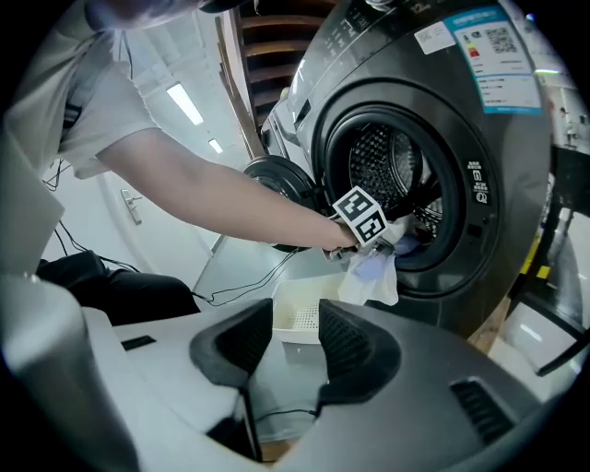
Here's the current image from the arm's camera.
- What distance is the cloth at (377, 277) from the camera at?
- 34 cm
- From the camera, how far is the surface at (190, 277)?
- 122 cm
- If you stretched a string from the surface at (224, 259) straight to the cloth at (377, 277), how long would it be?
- 174 cm
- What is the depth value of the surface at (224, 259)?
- 165 cm
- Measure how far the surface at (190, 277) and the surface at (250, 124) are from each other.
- 190 cm
